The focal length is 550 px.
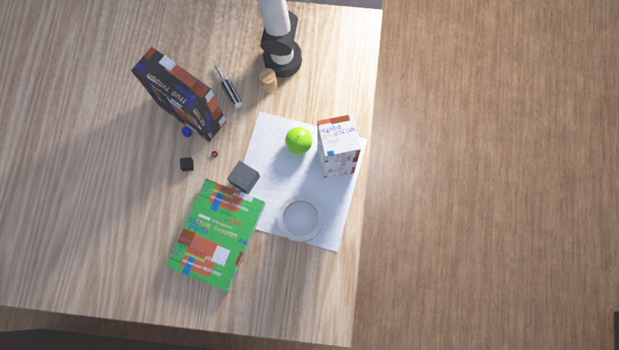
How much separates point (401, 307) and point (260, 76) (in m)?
1.168

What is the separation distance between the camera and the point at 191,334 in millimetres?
2001

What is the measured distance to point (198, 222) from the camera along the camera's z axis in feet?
3.776

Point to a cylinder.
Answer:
(268, 80)

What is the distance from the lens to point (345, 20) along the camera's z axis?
128.5cm

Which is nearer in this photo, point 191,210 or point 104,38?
point 191,210

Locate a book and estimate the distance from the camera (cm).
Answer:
[216, 235], 114.4 cm

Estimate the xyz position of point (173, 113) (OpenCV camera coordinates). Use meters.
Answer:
(-0.296, -0.134, 1.187)

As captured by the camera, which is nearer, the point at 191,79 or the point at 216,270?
the point at 191,79

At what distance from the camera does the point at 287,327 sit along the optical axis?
3.690 ft

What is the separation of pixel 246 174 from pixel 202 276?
230 mm

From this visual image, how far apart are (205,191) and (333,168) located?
0.281 metres

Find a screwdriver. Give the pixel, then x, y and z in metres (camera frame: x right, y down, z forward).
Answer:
(229, 90), at (-0.180, -0.191, 1.225)

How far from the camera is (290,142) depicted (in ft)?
3.815

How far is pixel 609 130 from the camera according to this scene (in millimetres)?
2159

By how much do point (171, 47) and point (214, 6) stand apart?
0.144 meters

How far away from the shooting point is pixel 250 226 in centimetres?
114.7

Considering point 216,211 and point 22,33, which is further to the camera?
point 22,33

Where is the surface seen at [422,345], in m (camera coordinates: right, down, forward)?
(0.409, 0.621, 1.980)

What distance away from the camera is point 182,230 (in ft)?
3.764
